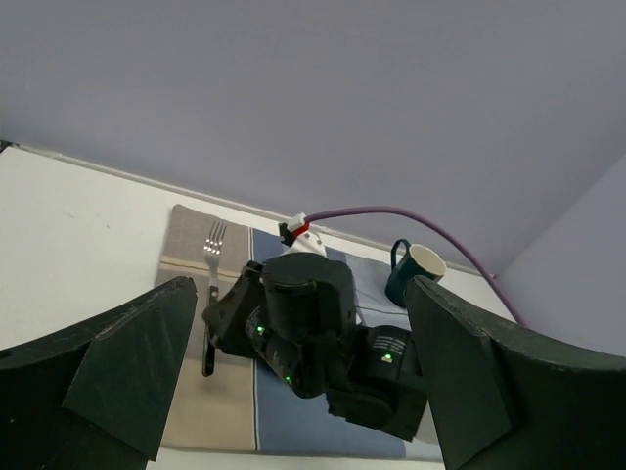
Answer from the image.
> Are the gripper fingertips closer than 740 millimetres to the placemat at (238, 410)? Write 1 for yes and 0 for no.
1
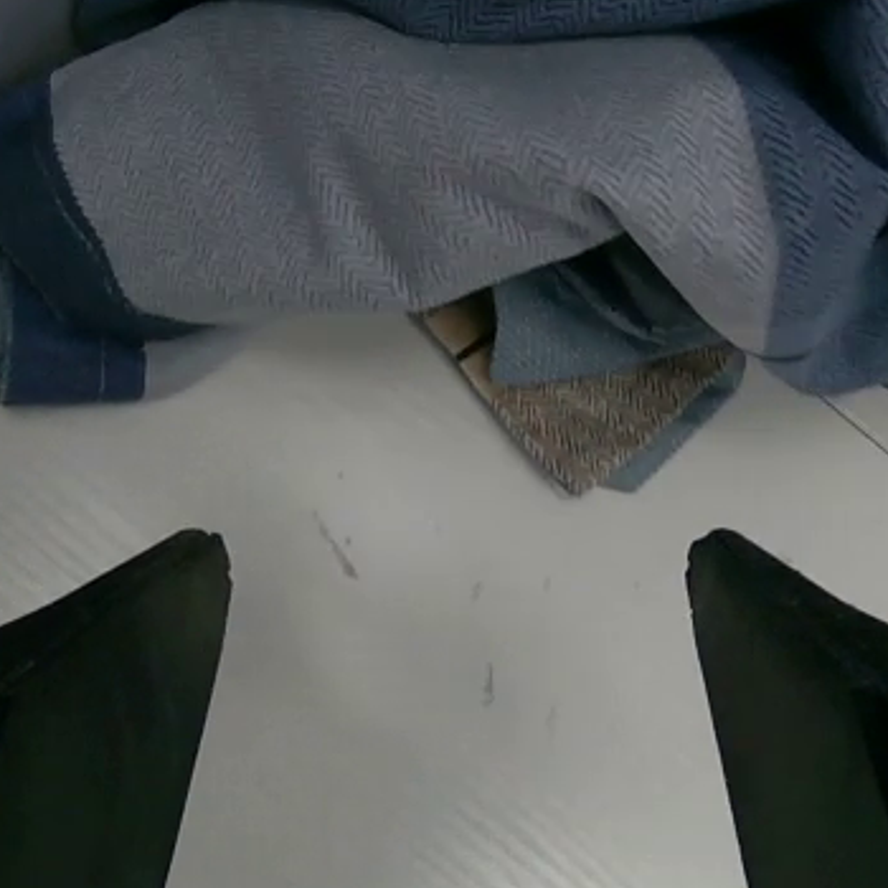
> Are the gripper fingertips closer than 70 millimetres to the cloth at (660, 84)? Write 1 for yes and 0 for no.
0
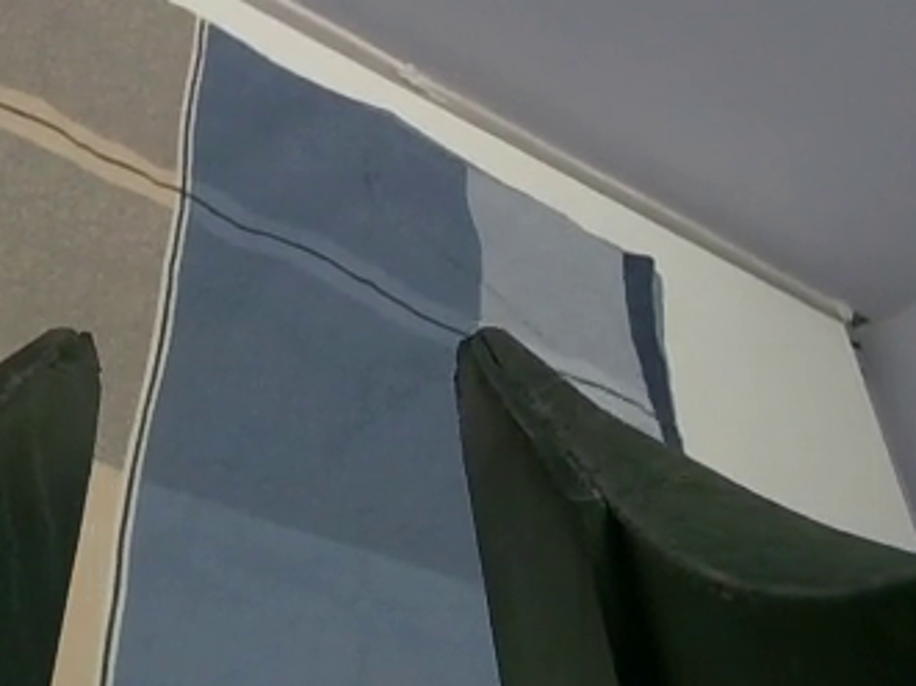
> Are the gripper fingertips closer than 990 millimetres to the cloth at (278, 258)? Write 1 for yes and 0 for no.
1
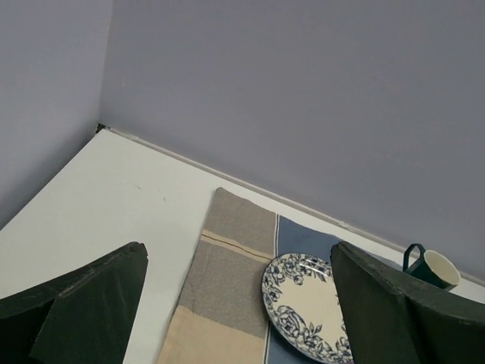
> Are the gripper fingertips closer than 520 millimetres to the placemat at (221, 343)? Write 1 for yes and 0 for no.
1
